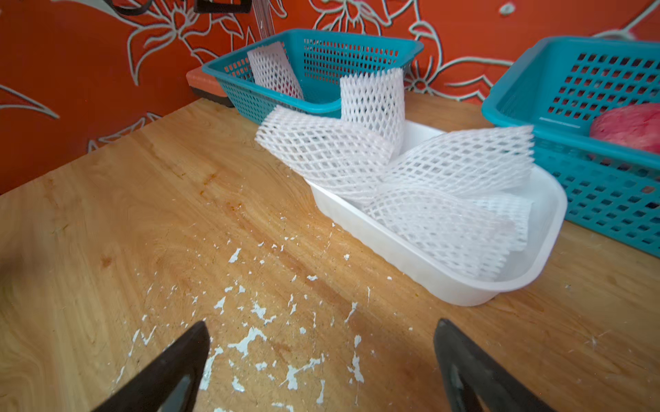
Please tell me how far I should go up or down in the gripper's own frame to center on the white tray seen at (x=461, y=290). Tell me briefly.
It's 5.2 cm down in the gripper's frame.
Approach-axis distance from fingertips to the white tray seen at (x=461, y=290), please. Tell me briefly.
7.1 cm ahead.
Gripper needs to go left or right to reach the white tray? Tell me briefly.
That's right.
